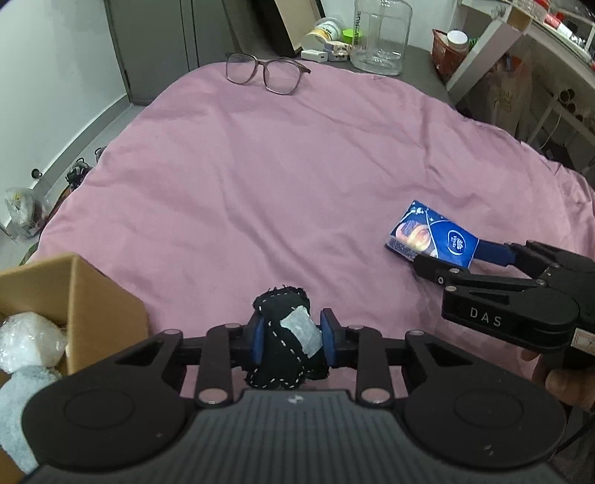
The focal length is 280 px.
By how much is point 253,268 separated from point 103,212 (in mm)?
176

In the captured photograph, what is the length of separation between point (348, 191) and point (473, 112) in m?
0.80

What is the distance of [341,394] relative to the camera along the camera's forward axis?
60 mm

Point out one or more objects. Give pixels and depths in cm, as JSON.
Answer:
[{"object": "box", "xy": [93, 298], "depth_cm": 11.1}, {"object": "pink sheet", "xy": [283, 179], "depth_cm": 25.9}]

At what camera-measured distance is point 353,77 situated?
0.37 m

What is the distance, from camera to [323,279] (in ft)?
0.69

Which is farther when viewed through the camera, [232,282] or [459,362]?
[232,282]

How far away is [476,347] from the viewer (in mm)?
176

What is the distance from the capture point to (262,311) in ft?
0.44

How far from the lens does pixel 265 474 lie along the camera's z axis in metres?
0.04

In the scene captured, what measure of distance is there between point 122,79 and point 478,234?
62.91 inches

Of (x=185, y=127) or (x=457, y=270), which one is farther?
(x=185, y=127)

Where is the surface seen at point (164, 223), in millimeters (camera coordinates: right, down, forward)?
(-121, -18, 232)

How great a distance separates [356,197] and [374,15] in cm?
44.0

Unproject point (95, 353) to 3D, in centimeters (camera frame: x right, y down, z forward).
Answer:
(-9.7, 5.3, 9.9)

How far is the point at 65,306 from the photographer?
14.0 centimetres

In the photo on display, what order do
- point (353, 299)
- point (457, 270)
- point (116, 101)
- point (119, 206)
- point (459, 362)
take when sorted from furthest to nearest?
point (116, 101), point (119, 206), point (353, 299), point (457, 270), point (459, 362)

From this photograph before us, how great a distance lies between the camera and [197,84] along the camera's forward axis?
0.35 m
